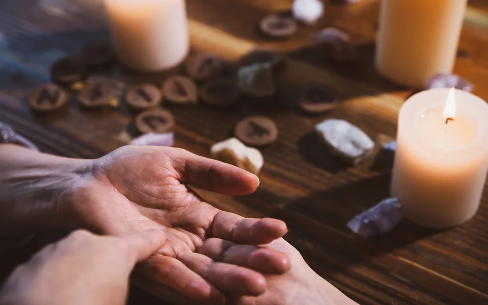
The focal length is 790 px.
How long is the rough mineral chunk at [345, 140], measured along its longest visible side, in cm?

about 5.2 centimetres

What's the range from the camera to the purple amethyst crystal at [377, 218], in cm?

about 62.3 centimetres

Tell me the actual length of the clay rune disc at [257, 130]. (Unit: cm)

about 3.9 centimetres

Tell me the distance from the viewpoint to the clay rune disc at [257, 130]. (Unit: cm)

about 70.5 centimetres

